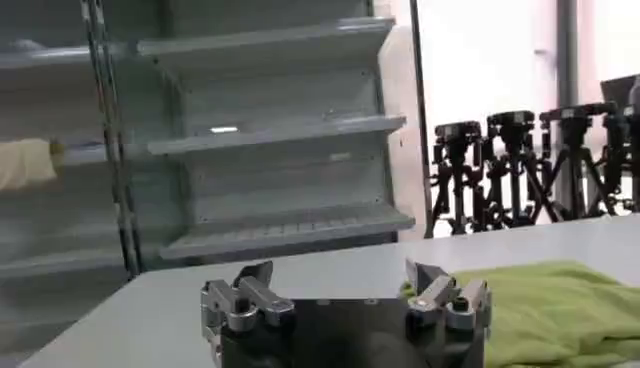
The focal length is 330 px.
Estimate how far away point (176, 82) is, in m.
1.429
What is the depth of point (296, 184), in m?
1.506
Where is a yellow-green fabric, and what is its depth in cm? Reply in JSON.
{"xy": [565, 323], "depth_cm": 35.3}
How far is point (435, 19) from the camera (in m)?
1.676
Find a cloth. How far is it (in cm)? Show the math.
Pixel: (27, 170)
Edges: (22, 140), (28, 185)
Size in the image = sqrt((28 - 22)^2 + (185 - 140)^2) = 45 px
Actual size ≈ 14.9 cm
Distance = focal length * actual size / size in the image = 330 * 14.9 / 45 = 109.3 cm
